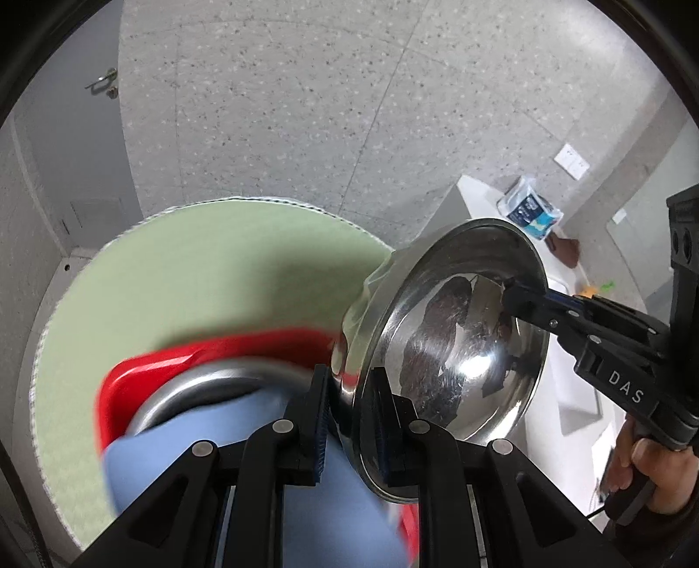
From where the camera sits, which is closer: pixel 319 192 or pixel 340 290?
pixel 340 290

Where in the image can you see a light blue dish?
(153, 460)

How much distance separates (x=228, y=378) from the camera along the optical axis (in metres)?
0.203

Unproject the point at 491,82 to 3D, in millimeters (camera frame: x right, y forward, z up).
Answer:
(436, 568, 660)

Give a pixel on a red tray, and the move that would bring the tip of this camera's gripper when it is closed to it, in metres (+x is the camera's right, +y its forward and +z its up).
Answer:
[174, 367], offset (-0.150, 0.063, -0.026)

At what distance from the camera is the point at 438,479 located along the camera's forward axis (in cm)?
5.3

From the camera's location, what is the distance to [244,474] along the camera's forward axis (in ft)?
0.177

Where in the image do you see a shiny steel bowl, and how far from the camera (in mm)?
(459,344), 174 mm

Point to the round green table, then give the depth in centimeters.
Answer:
(183, 279), 32.8 centimeters

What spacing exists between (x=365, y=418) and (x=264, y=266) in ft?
1.051

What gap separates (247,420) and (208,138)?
91.1 centimetres

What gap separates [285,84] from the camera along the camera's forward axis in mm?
604

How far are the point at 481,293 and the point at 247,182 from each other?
3.164 feet

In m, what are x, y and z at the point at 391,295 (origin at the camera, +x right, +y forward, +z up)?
(0.015, 0.102, 0.000)

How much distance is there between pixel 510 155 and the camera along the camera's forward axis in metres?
0.799

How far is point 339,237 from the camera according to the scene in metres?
0.430

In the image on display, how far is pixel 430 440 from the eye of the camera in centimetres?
6.9

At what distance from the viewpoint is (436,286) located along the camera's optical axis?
15.8 cm

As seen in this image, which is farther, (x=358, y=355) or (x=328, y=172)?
(x=328, y=172)

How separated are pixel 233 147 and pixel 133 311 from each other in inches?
28.48

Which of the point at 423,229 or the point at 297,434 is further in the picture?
the point at 423,229
